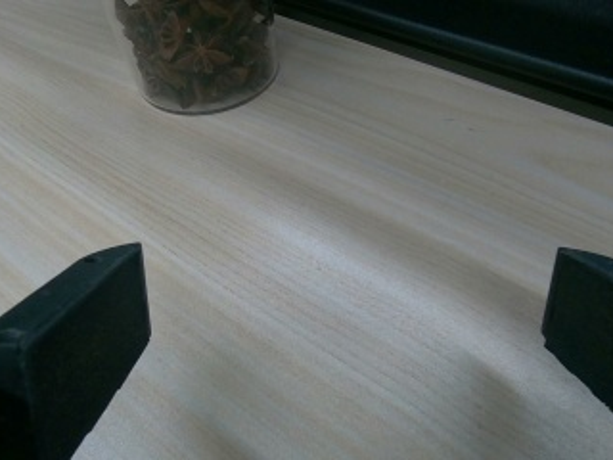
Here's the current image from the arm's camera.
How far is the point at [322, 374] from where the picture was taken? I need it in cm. 10.8 cm
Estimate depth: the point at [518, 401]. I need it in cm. 10.2 cm
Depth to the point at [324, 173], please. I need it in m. 0.150 m
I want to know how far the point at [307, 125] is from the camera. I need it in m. 0.166 m
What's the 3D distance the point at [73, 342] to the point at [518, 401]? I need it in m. 0.099 m
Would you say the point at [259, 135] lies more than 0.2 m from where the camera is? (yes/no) No
